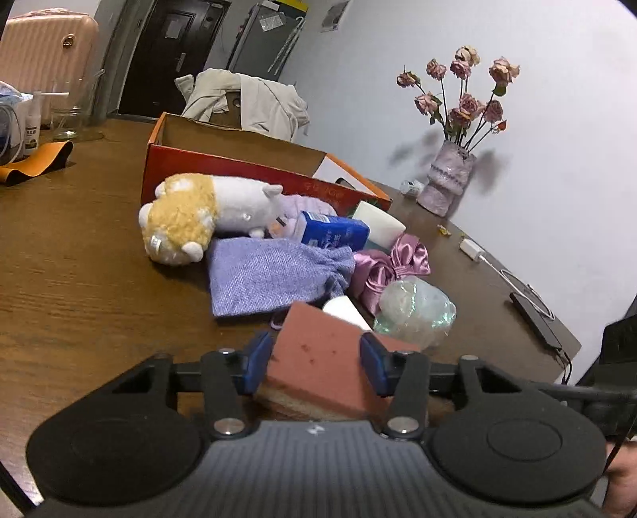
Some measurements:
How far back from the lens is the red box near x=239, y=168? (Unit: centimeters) About 28.8 cm.
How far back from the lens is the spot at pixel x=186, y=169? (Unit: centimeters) About 26.6 cm.
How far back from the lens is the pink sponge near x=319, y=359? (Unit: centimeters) About 14.8 cm.
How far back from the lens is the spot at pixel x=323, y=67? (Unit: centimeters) About 185.2 cm.
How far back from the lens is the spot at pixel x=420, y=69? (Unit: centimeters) About 106.6 cm.
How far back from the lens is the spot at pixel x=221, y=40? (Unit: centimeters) About 330.7 cm.
